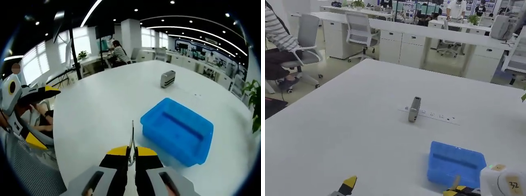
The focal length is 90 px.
Estimate depth: the point at (123,54). Roughly is fine. Reply in plain English. About 193 cm from the camera.
Estimate depth: the point at (76,46). Roughly is fine. Reply in plain English. About 267 cm from the camera.
Estimate depth: the point at (176,63). Roughly is fine. Reply in plain English. About 213 cm from the camera.
Estimate depth: the point at (139,140). Roughly is fine. Reply in plain English. About 20 cm from the camera.
Estimate depth: the point at (146,65). Roughly is fine. Reply in plain English. About 75 cm from the camera.
Estimate depth: the point at (164,139). Roughly is fine. Reply in plain English. About 15 cm from the camera.
From where this photo was taken, how far away is the point at (105,109)? Roughly is fine. Reply in plain English. It's 29 cm away.
